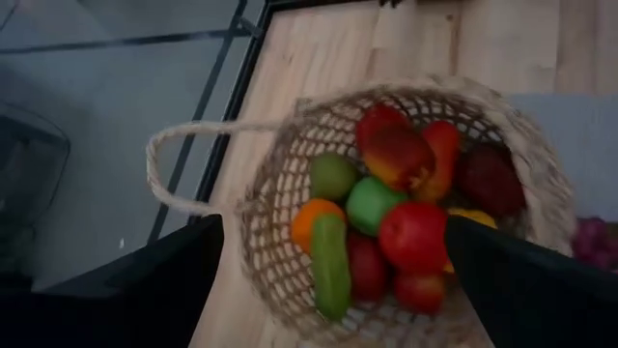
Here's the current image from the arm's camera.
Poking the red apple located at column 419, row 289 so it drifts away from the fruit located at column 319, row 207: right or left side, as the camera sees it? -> Left
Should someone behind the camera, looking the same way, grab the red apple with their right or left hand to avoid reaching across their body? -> Right
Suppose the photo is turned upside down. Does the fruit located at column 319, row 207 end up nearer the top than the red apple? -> No
